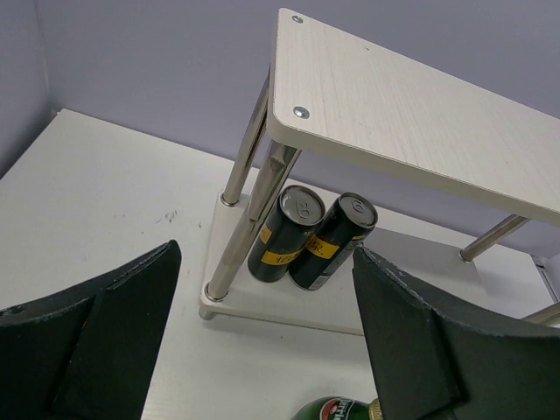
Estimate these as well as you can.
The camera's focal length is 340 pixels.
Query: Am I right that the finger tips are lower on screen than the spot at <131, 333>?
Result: no
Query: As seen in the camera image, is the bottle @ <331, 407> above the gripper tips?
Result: no
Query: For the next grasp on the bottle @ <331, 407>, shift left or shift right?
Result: right
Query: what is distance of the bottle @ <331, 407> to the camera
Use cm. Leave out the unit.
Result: 35.7
